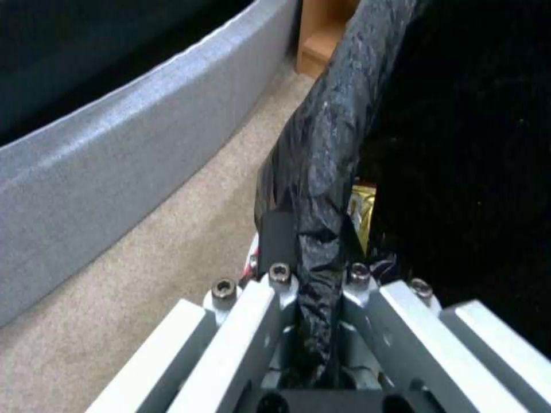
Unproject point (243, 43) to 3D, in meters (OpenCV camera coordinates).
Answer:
(-0.064, -0.238, 0.547)

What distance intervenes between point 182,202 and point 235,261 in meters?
0.147

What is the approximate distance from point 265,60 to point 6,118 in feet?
1.568

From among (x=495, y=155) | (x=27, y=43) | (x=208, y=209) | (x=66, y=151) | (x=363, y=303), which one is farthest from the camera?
(x=208, y=209)

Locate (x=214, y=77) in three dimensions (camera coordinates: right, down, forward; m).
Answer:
(-0.110, -0.175, 0.507)

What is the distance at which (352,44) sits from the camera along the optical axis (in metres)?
0.108

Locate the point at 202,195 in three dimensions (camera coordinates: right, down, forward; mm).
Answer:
(-145, -15, 558)

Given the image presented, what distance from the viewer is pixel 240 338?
0.233 feet

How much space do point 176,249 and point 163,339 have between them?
44.5 centimetres

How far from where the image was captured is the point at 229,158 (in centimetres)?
61.7

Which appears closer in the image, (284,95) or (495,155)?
(495,155)

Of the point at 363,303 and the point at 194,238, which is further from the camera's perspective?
the point at 194,238

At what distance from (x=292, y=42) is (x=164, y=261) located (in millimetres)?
568

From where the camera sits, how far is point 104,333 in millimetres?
412

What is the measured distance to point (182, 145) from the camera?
50.9cm

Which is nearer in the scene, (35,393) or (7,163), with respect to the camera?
(7,163)

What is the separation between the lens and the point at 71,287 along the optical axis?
44.1cm

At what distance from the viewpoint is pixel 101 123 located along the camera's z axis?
1.249ft

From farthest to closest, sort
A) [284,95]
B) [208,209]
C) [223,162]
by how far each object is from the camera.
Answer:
1. [284,95]
2. [223,162]
3. [208,209]

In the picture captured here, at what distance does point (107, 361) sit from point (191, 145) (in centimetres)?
29.6

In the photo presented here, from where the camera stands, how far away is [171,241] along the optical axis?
49.9 cm

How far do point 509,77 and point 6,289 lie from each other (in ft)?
1.848

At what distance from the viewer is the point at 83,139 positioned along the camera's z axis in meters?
0.366
